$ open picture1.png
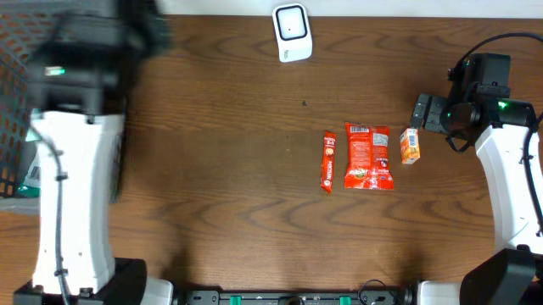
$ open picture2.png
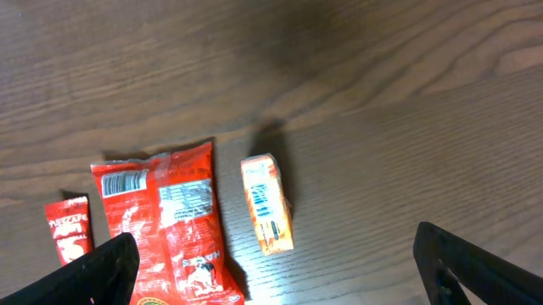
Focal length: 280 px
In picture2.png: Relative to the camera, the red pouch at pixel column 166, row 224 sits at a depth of 9.2 inches.
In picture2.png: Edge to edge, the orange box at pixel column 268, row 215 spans 1.1 inches.
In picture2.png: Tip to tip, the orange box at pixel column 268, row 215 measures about 3.0 inches.
